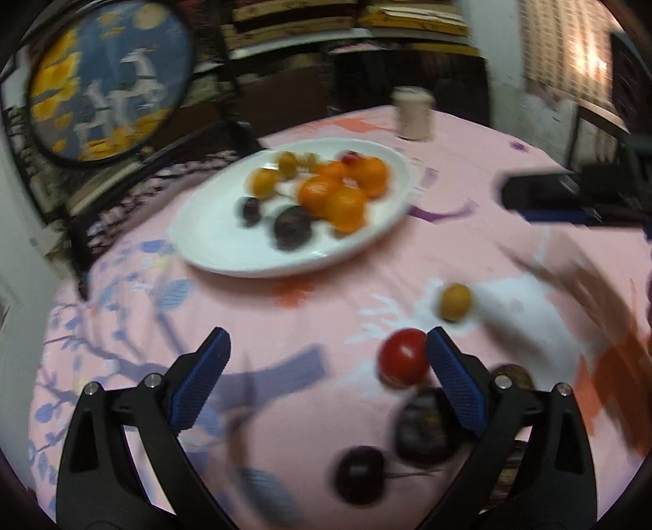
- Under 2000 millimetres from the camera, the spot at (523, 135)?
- Yes.
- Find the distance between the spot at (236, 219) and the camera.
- 265 millimetres.
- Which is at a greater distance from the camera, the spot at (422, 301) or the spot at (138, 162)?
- The spot at (138, 162).
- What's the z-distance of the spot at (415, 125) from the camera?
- 348 millimetres.
